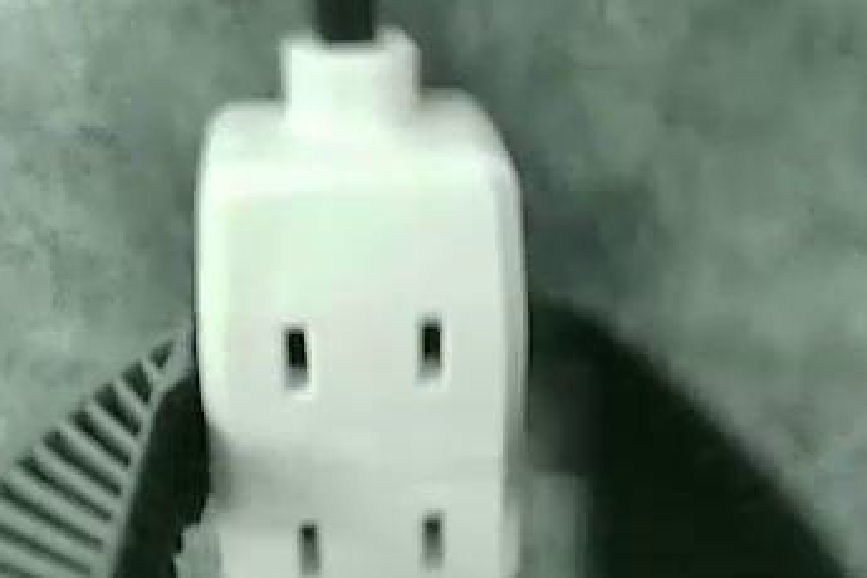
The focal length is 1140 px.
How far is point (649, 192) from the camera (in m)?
0.117
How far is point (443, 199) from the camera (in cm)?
9.3
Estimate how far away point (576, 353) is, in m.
0.112
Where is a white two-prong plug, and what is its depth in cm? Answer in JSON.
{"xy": [363, 287], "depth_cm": 9.4}
